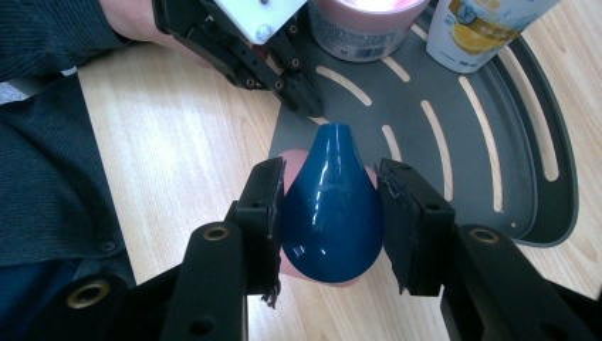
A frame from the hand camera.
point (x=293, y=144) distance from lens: 258 mm
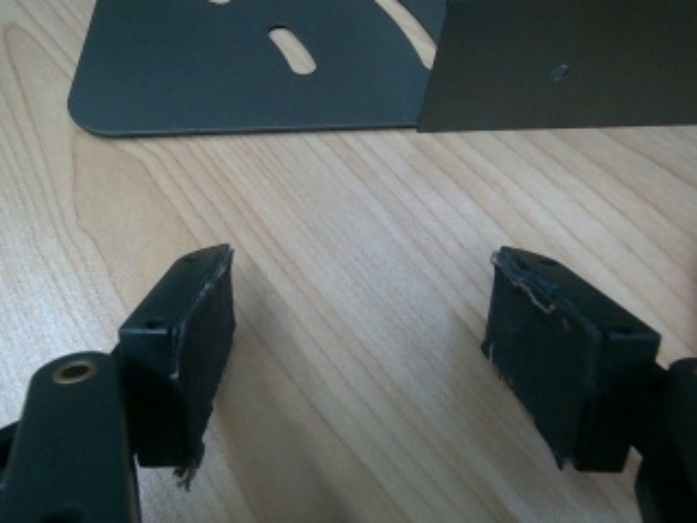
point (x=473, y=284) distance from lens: 114 mm
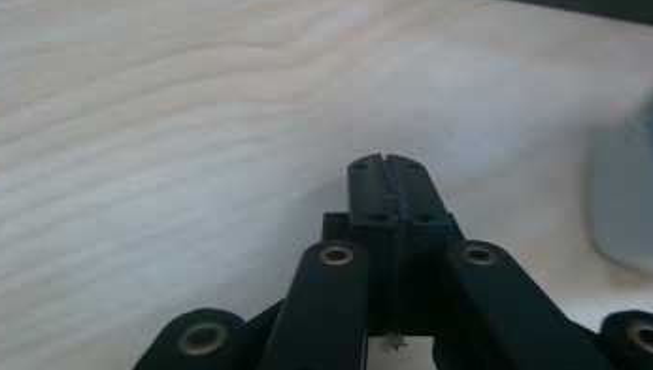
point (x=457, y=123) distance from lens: 131 mm
